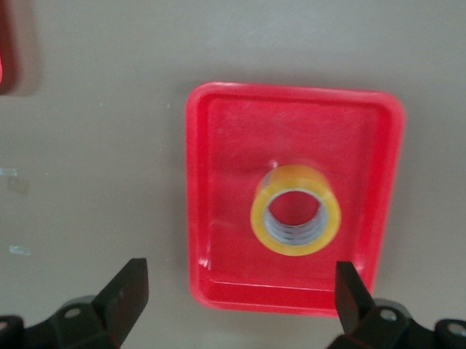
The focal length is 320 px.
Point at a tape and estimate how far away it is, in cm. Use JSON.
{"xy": [302, 239], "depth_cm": 42.4}
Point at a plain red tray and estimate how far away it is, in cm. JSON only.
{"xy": [245, 128], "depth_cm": 42.1}
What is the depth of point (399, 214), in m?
0.449
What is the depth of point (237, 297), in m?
0.477
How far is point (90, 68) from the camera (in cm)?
40.7
